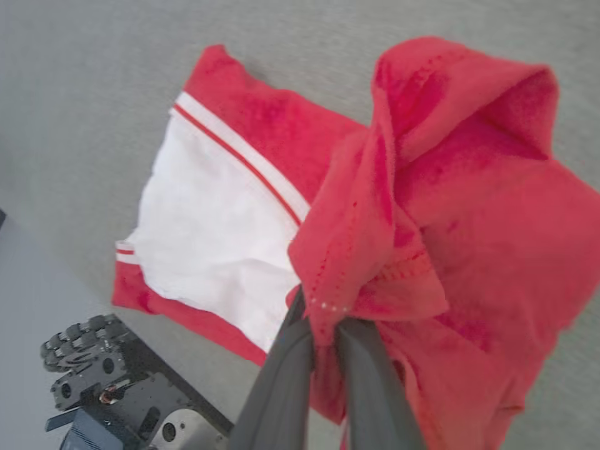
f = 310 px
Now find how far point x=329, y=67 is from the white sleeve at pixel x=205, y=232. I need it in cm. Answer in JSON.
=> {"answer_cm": 13.8}
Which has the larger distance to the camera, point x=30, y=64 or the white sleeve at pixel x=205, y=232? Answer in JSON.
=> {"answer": "point x=30, y=64"}
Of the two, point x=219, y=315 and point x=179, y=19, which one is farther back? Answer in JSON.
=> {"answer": "point x=179, y=19"}
